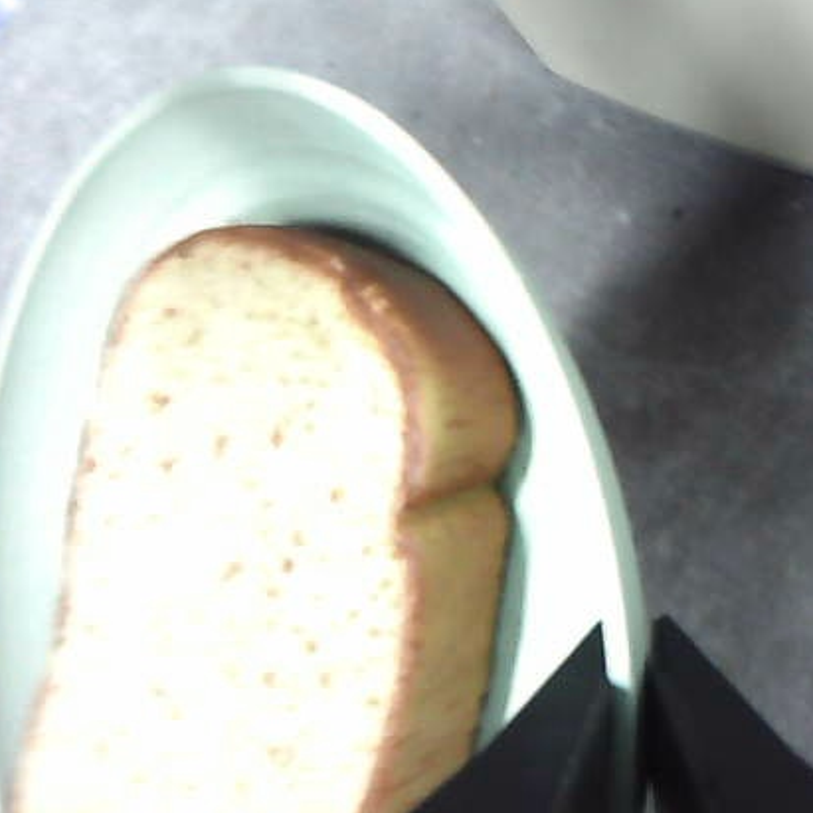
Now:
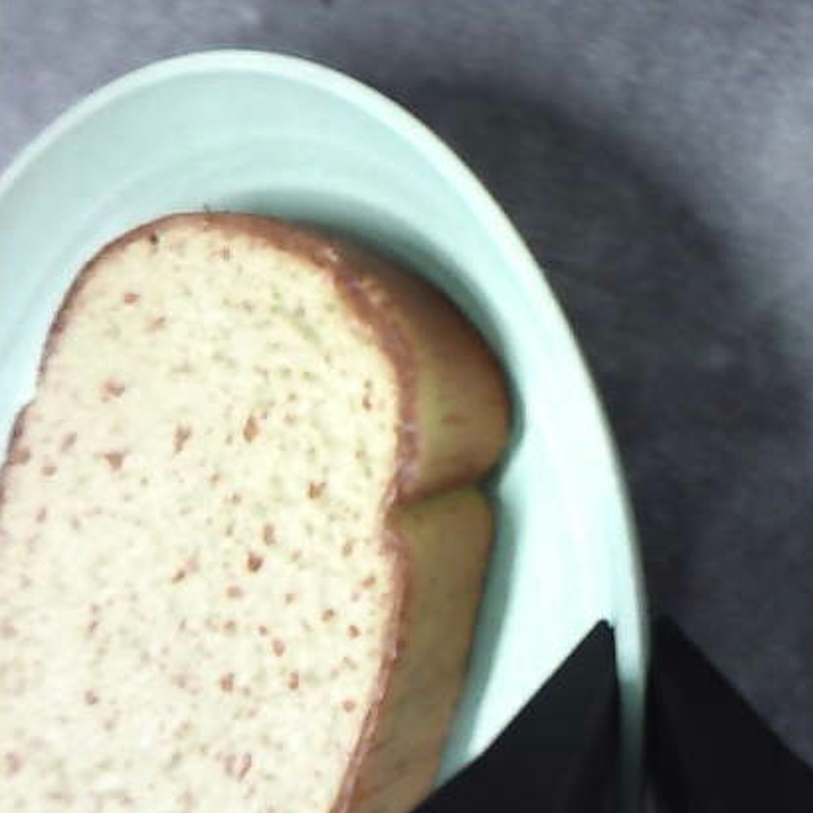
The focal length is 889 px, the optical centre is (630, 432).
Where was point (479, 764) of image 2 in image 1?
on the gripper
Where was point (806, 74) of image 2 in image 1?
out of view
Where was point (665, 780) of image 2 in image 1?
on the gripper
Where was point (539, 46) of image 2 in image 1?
out of view
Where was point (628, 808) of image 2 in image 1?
on the gripper
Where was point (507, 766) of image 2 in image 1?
on the gripper
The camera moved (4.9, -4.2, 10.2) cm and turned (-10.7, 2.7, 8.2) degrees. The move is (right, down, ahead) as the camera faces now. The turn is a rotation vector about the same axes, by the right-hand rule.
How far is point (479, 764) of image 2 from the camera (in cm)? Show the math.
In image 1: it moves with the camera, so can't triangulate
Estimated depth ≈ 8.4 cm
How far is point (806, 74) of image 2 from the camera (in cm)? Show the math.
In image 1: out of view, so can't triangulate
Estimated depth ≈ 14.0 cm
